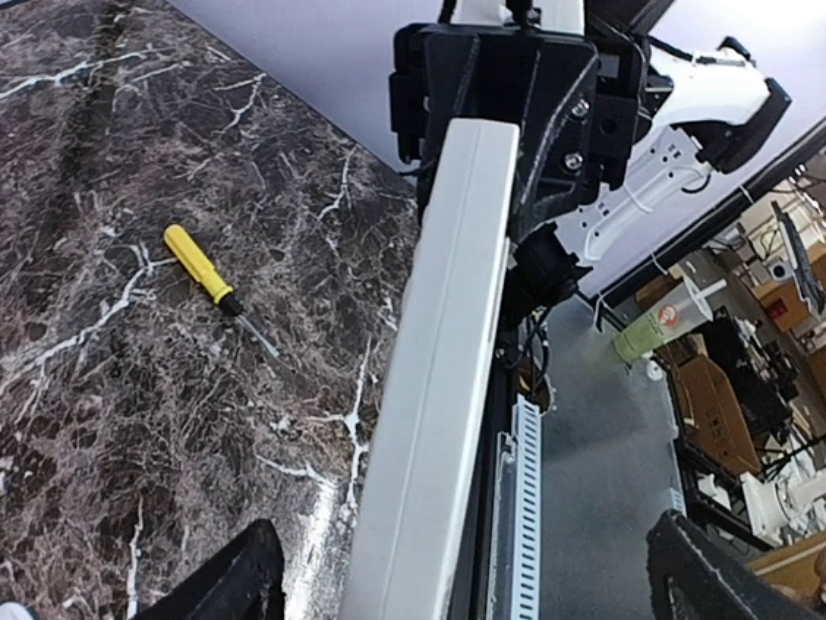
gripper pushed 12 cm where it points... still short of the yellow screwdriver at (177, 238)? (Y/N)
Y
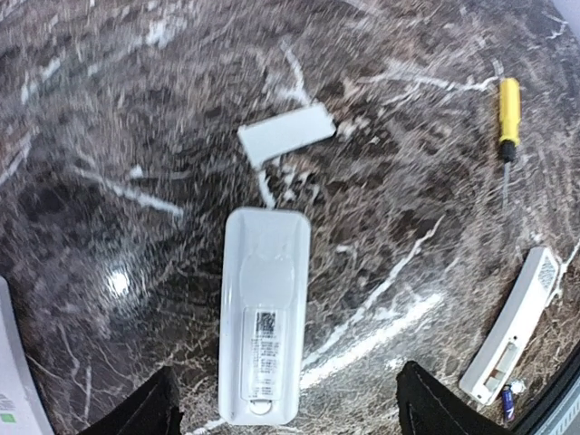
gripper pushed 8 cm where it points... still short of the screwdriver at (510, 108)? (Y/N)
Y
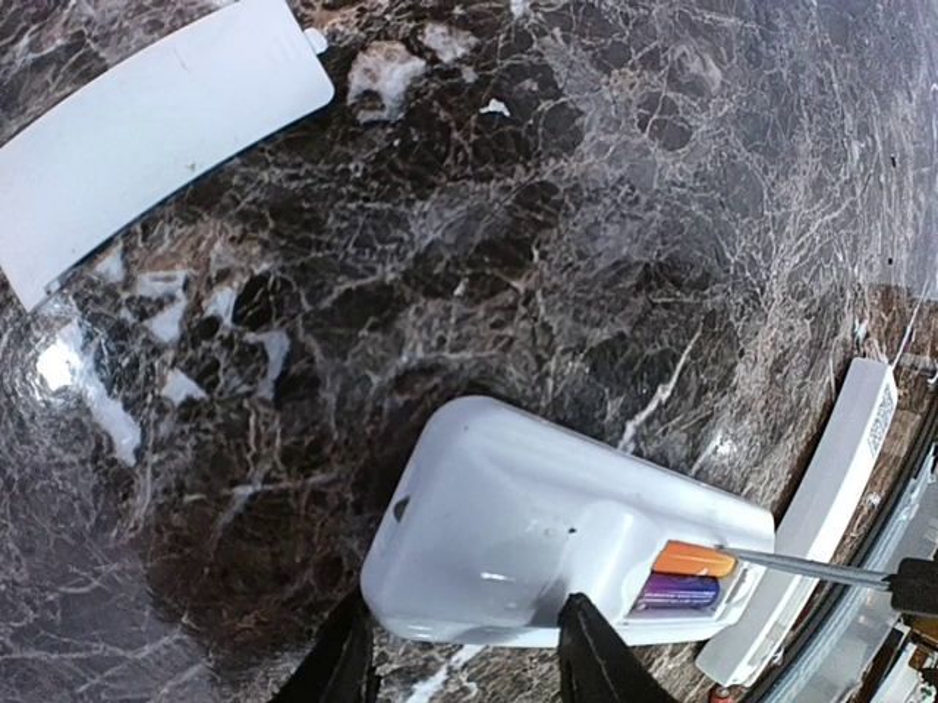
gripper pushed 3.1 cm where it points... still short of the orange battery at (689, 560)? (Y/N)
N
